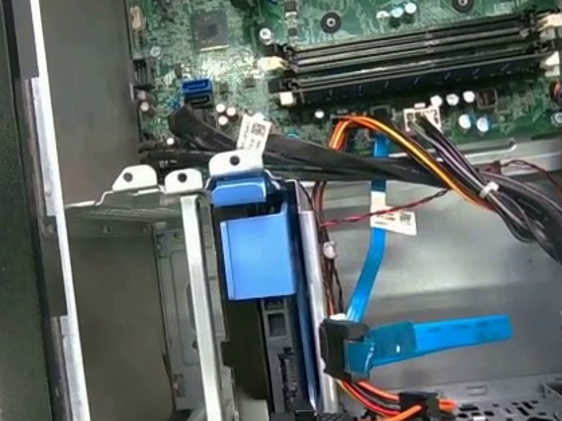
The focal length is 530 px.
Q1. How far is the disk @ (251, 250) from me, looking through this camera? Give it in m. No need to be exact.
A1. 0.17

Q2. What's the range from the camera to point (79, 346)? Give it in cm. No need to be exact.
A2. 17

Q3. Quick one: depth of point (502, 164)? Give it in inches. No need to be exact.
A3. 12

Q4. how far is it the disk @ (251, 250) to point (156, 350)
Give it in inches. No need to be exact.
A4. 6

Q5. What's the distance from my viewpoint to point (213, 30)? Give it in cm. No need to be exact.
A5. 32

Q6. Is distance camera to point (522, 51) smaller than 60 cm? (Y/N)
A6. Y

